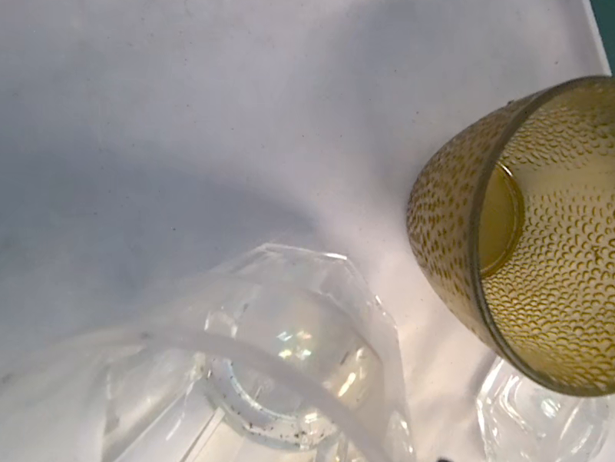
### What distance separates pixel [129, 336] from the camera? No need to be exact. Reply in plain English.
The distance from the camera to pixel [129, 336] is 7 in.

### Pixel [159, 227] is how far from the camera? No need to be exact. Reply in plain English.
Pixel [159, 227] has a depth from the camera of 7 in.

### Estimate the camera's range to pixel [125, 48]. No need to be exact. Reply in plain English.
In this image, the depth of pixel [125, 48] is roughly 7 in.

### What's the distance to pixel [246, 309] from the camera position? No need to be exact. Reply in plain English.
The estimated depth of pixel [246, 309] from the camera is 7 in.

